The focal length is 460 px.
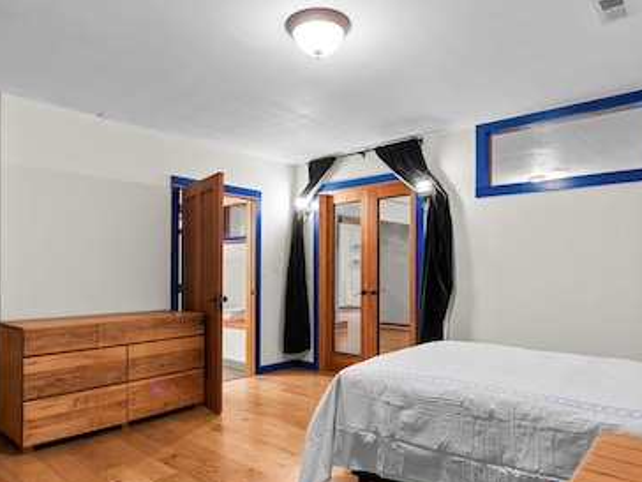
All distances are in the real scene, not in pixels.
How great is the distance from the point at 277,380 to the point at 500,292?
250 cm

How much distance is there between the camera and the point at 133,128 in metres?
4.33

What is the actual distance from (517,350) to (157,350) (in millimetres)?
2746

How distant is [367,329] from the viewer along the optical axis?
506 centimetres

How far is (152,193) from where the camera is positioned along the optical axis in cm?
443

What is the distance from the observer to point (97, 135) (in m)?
4.10

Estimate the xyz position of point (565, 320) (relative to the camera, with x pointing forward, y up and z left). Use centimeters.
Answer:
(362, -64, -193)

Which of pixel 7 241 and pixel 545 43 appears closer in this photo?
pixel 545 43

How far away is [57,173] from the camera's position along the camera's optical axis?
3.82 m

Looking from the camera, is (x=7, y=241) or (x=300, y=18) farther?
(x=7, y=241)

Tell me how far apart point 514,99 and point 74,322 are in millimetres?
3772

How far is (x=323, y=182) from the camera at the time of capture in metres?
5.46

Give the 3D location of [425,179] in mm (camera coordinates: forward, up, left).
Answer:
(4468, 583, -1010)

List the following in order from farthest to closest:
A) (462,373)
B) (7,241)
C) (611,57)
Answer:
(7,241), (611,57), (462,373)

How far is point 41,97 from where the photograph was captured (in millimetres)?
3658

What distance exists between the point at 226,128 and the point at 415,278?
2324 millimetres

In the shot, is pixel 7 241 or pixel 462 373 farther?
pixel 7 241

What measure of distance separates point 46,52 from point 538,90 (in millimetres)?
3345

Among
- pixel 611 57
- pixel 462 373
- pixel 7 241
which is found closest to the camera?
pixel 462 373

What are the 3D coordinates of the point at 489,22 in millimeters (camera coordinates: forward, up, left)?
(2526, 1164, -901)

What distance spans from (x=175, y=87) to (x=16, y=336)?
2051 mm

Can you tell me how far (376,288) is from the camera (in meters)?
5.06

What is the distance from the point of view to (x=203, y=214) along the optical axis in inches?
160
